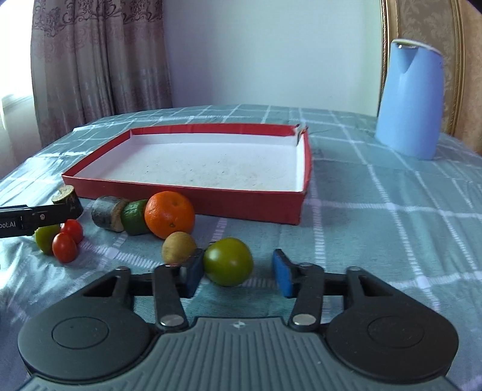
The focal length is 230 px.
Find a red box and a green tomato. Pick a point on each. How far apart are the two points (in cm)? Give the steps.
Red box: at (246, 171), depth ≈ 29.0 cm
Green tomato: at (228, 260), depth ≈ 12.2 cm
Difference in the image plane ≈ 7.2 cm
Depth difference = 29.0 − 12.2 = 16.8 cm
Straight-line distance = √(difference in the image plane² + depth difference²) = √(7.2² + 16.8²) = 18.3 cm
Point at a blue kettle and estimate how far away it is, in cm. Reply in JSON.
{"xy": [409, 122], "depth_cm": 31.9}
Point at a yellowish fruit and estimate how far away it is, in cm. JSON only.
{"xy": [179, 244], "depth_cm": 15.6}
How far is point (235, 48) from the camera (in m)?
1.01
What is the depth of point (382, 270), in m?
0.15
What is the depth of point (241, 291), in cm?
14.7
